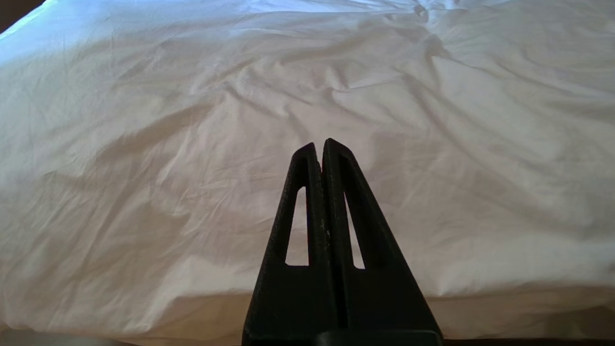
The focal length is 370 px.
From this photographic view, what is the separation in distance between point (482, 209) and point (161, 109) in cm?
32.1

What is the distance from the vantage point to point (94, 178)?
337 millimetres

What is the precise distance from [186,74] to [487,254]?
0.359 m

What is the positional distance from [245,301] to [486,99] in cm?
30.9

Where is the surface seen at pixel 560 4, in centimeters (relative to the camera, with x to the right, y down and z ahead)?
(32.6, -21.8, 48.7)

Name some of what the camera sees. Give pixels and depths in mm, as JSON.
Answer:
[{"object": "duvet", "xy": [208, 159], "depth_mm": 345}]

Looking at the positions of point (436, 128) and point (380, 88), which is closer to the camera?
point (436, 128)

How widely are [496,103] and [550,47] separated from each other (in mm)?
116

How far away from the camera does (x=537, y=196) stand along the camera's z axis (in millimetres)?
331

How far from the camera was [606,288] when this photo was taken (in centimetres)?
30.7

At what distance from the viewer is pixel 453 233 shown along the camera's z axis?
1.083 ft

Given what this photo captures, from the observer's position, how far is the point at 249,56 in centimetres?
45.5

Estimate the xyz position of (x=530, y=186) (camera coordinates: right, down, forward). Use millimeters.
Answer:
(197, 12, 334)

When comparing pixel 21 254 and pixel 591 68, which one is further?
pixel 591 68

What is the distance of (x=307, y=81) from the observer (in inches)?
16.35

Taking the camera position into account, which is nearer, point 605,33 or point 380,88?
point 380,88

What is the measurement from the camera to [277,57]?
0.449 meters

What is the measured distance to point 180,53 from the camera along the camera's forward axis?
455mm
